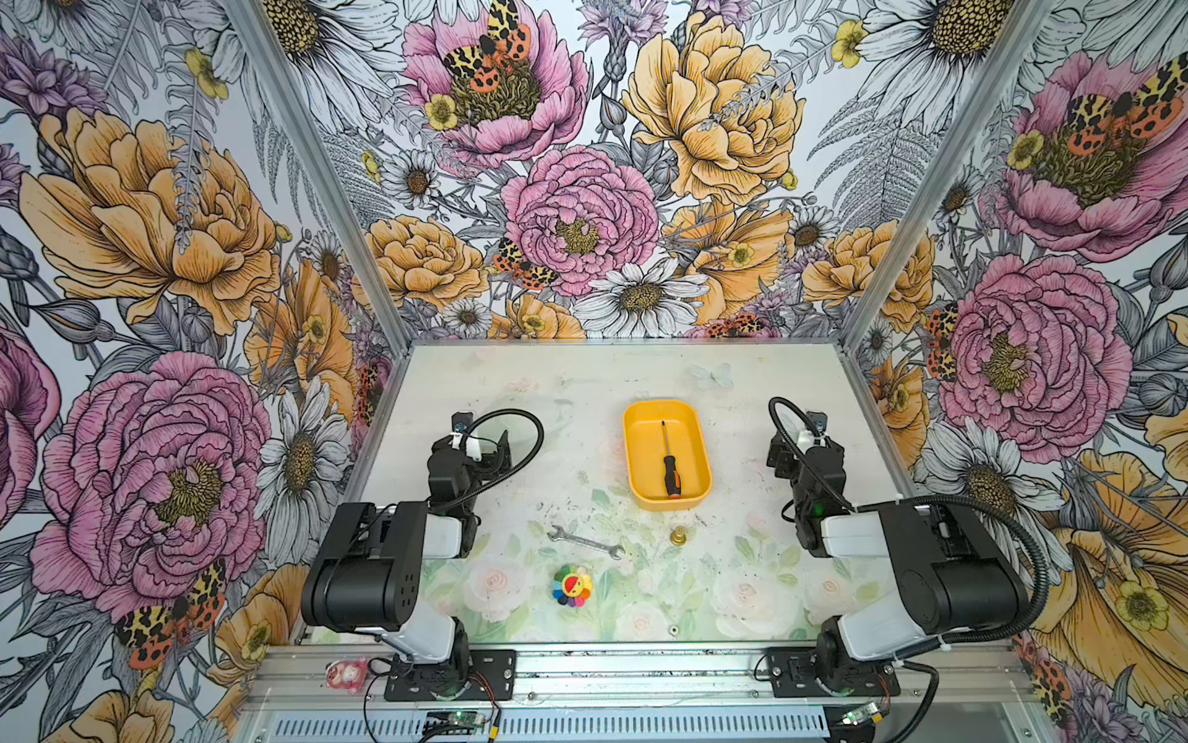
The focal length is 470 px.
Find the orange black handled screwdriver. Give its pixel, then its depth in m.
(673, 483), 0.947 m
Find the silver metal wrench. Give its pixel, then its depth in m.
(560, 535), 0.903 m
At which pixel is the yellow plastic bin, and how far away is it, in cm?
(687, 434), 105.6 cm
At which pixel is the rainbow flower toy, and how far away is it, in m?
(571, 581), 0.836 m
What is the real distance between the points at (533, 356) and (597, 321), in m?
0.190
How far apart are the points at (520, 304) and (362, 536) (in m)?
0.764
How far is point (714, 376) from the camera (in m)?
1.170
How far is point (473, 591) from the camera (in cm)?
84.1
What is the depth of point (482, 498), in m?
0.961
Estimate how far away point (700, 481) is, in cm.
97.5
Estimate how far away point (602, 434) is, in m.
1.060
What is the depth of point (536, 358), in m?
1.225
